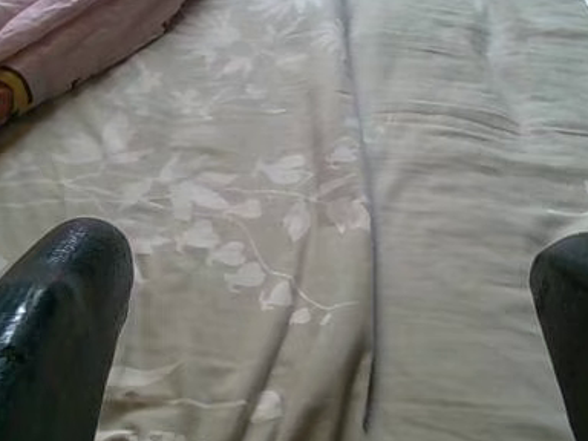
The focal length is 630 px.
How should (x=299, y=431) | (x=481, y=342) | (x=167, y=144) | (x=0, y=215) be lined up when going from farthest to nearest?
(x=167, y=144)
(x=0, y=215)
(x=481, y=342)
(x=299, y=431)

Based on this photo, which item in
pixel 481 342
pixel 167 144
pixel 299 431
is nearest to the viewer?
pixel 299 431

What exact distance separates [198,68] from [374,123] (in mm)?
171

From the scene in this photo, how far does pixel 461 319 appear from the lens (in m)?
0.41

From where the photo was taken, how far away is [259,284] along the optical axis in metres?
0.42

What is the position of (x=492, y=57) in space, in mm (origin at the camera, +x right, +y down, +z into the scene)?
(191, -158, 602)

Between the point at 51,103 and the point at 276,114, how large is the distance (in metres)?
0.19

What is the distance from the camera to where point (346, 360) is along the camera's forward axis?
377mm

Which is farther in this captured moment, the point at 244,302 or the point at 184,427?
the point at 244,302

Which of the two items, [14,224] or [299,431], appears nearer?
[299,431]

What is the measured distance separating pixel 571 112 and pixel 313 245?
11.31 inches

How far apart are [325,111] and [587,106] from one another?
24.1 cm

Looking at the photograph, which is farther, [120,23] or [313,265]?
[120,23]

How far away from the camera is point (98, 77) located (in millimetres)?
550

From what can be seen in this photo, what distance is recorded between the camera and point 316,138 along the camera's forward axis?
511 millimetres

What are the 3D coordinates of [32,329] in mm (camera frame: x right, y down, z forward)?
(-29, 12, 67)

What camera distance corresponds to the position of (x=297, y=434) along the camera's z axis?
34.8 centimetres

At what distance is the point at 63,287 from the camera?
7.6cm

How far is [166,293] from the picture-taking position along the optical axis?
412mm

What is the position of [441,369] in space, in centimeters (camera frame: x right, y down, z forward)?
(9.1, 9.3, 38.4)

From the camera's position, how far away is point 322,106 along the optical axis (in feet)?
1.76

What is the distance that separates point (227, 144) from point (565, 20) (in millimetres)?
395

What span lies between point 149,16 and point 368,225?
30.6cm
